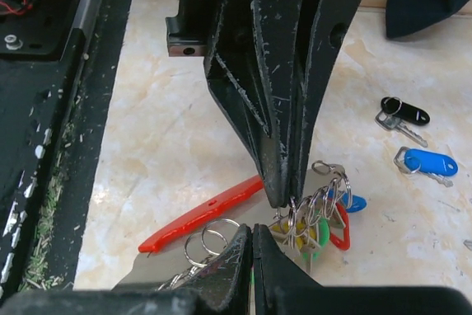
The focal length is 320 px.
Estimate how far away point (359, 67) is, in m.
0.333
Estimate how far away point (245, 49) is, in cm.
15.3
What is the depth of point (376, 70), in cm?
33.3
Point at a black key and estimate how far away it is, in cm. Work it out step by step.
Position in the image: (392, 105)
Edge pixels: (381, 102), (429, 119)
Apparent span = √((429 - 381)² + (119 - 102)²) = 51 px
Physical span ≈ 4.8 cm
Distance from the camera = focal length · physical span / apparent span = 320 · 4.8 / 51 = 30.1 cm
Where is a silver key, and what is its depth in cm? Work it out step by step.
Position in the image: (390, 124)
Edge pixels: (376, 116), (421, 136)
Apparent span = √((421 - 376)² + (136 - 116)²) = 49 px
Physical span ≈ 4.5 cm
Distance from the camera = focal length · physical span / apparent span = 320 · 4.5 / 49 = 29.4 cm
